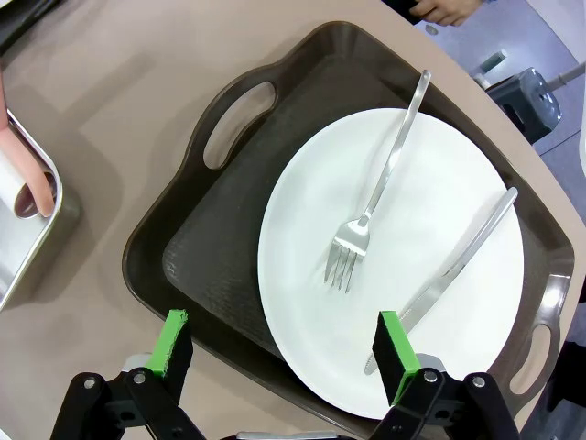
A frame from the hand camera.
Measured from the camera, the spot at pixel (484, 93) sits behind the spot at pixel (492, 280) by 5.2 centimetres.
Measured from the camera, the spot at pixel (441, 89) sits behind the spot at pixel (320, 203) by 6.3 centimetres.
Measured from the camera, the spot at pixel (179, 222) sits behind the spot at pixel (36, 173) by 6.2 centimetres.
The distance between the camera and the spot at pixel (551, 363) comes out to 27.4 centimetres.
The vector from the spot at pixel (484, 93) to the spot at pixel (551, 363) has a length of 32.3 centimetres.
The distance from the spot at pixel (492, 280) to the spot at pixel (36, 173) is 37.8 centimetres.
